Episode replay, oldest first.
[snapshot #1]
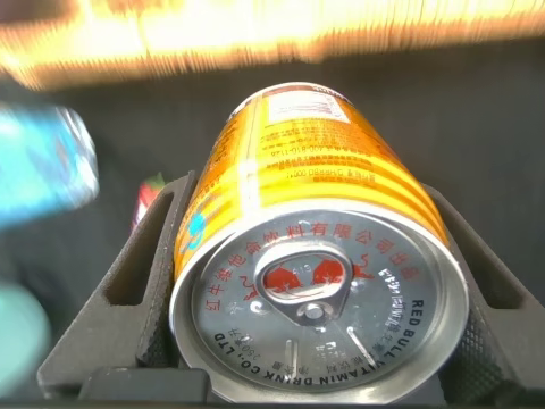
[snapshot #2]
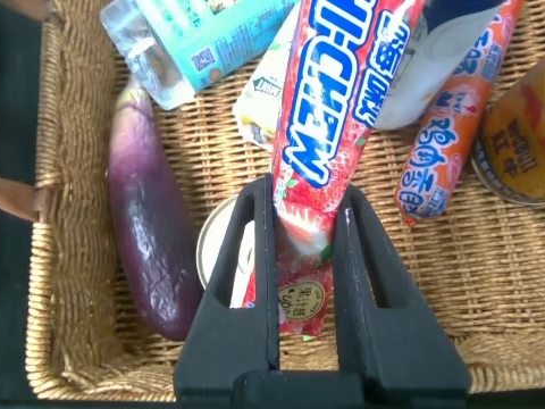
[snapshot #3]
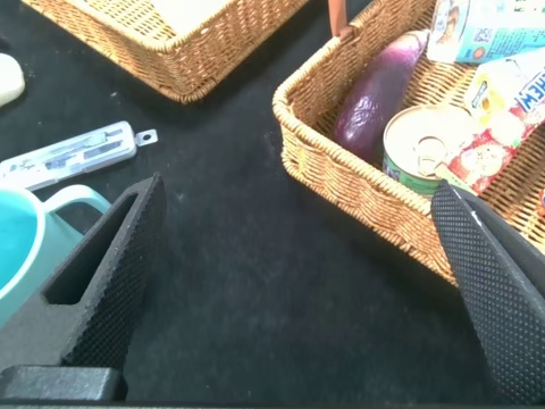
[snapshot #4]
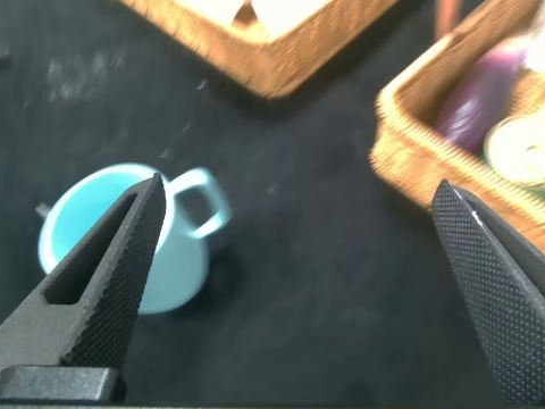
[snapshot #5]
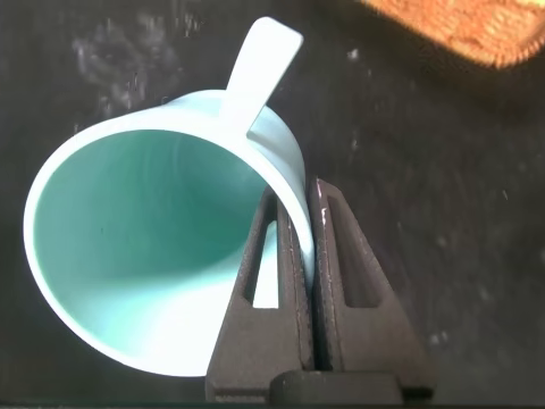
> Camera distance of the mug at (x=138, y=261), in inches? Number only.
5.3
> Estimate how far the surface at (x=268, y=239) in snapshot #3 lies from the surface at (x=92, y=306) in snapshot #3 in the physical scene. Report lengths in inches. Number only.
8.2
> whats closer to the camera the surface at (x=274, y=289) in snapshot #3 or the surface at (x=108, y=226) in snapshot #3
surface at (x=108, y=226) in snapshot #3
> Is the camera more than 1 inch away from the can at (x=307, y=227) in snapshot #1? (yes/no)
yes
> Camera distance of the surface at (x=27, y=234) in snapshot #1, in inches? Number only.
11.1
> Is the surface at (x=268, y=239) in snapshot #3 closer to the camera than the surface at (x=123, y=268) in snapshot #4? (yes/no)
no
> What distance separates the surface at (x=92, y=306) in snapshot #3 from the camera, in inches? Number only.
3.1
